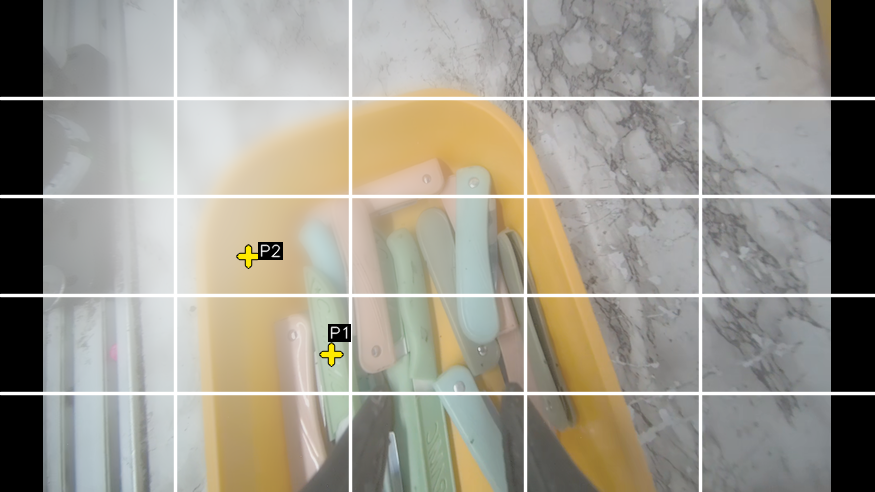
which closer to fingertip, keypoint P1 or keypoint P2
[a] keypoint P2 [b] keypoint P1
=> b
